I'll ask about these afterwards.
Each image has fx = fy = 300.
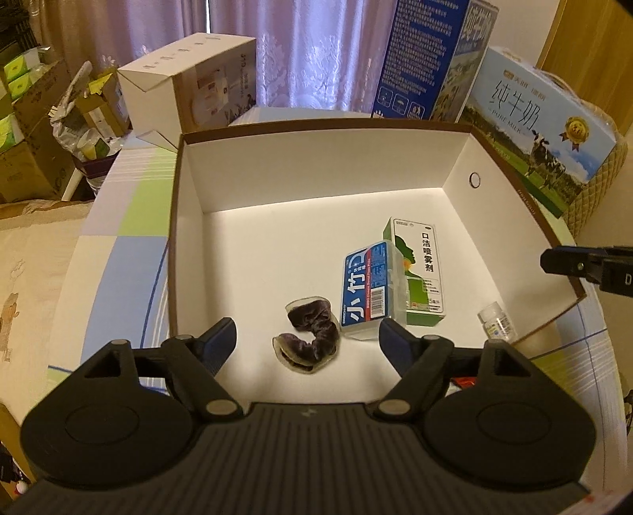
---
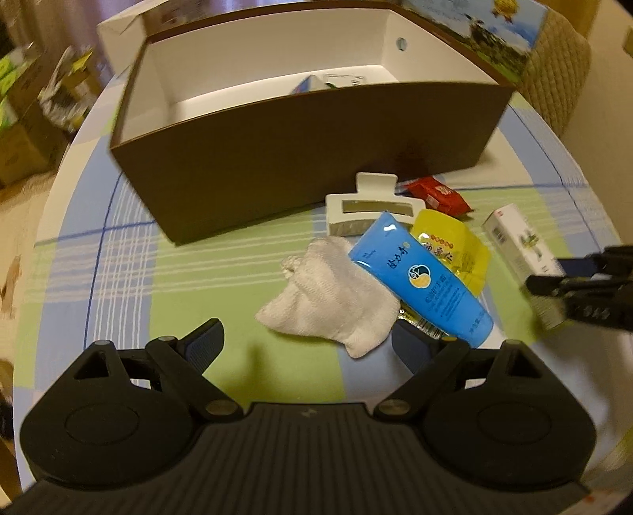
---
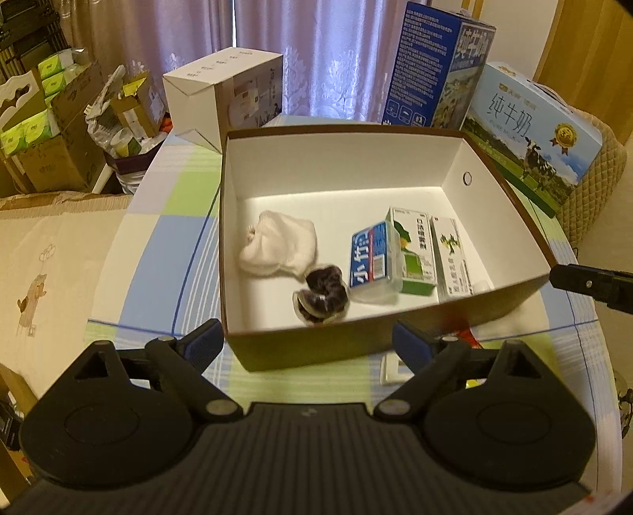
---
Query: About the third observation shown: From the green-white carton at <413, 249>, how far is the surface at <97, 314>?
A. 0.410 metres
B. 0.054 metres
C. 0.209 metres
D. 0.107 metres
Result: A
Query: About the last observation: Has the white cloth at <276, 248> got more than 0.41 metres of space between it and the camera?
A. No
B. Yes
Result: A
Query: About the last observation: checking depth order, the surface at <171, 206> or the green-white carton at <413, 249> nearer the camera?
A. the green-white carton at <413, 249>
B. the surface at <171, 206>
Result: A
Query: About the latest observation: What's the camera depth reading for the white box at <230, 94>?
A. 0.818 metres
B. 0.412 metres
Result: B
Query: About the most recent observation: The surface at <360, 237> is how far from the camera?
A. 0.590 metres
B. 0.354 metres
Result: B
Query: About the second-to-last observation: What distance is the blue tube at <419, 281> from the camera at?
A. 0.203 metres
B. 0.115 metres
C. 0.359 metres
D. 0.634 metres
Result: A
